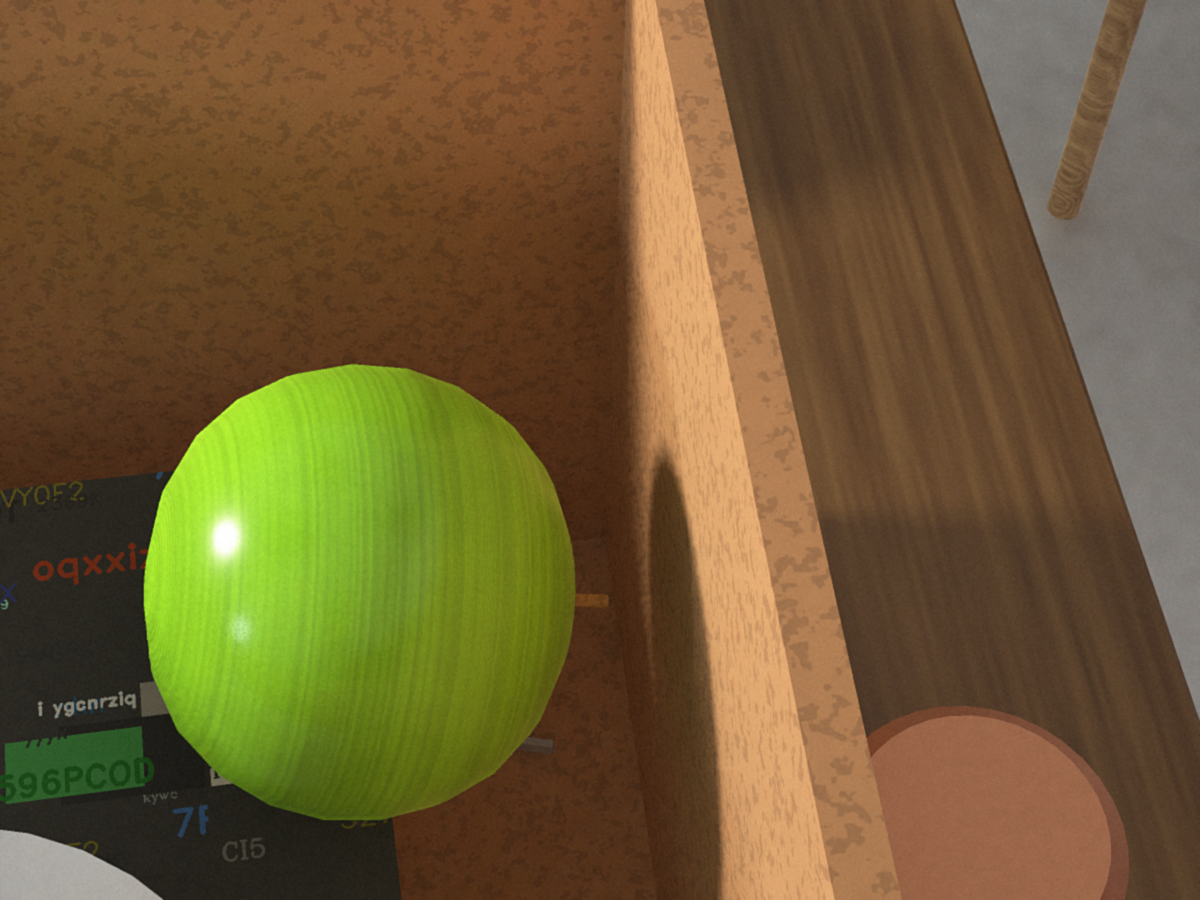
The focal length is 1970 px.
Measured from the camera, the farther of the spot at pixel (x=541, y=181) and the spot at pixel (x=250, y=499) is the spot at pixel (x=541, y=181).
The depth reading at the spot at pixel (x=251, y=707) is 328 mm.
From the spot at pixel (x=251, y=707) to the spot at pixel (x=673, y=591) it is 90 mm.
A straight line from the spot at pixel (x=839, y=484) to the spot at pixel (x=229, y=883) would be 226 mm long.
